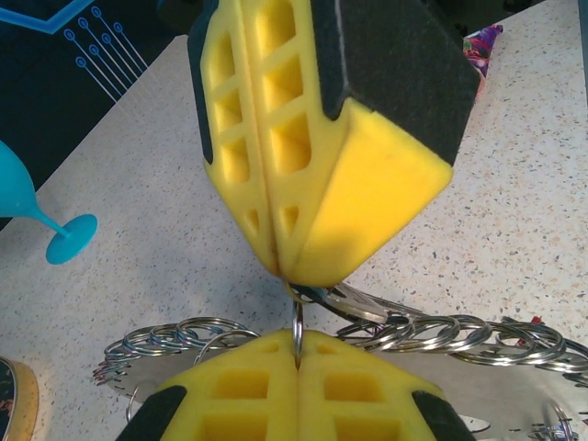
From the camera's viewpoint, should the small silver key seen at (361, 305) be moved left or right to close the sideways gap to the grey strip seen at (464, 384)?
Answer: right
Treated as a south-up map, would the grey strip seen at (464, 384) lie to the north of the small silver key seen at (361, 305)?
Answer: yes
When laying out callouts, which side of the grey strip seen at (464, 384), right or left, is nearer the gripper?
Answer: left
